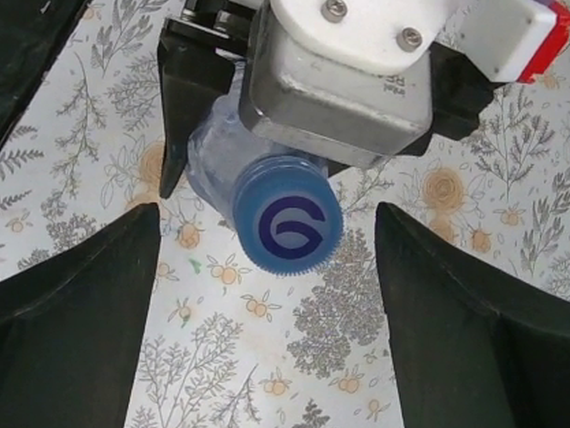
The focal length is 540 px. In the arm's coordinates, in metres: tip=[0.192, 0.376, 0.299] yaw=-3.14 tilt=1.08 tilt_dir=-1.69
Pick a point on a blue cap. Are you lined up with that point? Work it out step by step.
Blue cap: at (287, 214)
Going straight down, the gripper lands at: (264, 217)
Gap right in the picture ~ 0.006 m
Gap up in the picture ~ 0.001 m
Picture right, in the arm's axes = (cos(yaw), sin(yaw)) = (cos(-3.14), sin(-3.14)) = (-1.000, -0.002)
Picture up, in the arm's axes = (-sin(yaw), cos(yaw)) = (0.002, -1.000)
Move = gap right * picture right + gap up * picture up = 0.006 * (-1.000, -0.002) + 0.001 * (0.002, -1.000) = (-0.006, -0.001) m
Target = tip + move = (0.192, 0.376) + (-0.006, -0.001) = (0.186, 0.375) m
Length of the move = sqrt((-0.006)**2 + (-0.001)**2) = 0.006 m
Lined up (within 0.02 m)? 0.006 < 0.02, so yes
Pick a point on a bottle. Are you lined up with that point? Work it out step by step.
Bottle: at (268, 189)
Going straight down, the gripper lands at: (264, 217)
Gap right in the picture ~ 0.000 m
Gap up in the picture ~ 0.008 m
Picture right, in the arm's axes = (cos(yaw), sin(yaw)) = (cos(-3.14), sin(-3.14)) = (-1.000, -0.002)
Picture up, in the arm's axes = (-sin(yaw), cos(yaw)) = (0.002, -1.000)
Move = gap right * picture right + gap up * picture up = 0.000 * (-1.000, -0.002) + 0.008 * (0.002, -1.000) = (0.000, -0.008) m
Target = tip + move = (0.192, 0.376) + (0.000, -0.008) = (0.192, 0.368) m
Length of the move = sqrt(0.000**2 + (-0.008)**2) = 0.008 m
Lined up (within 0.02 m)? 0.008 < 0.02, so yes
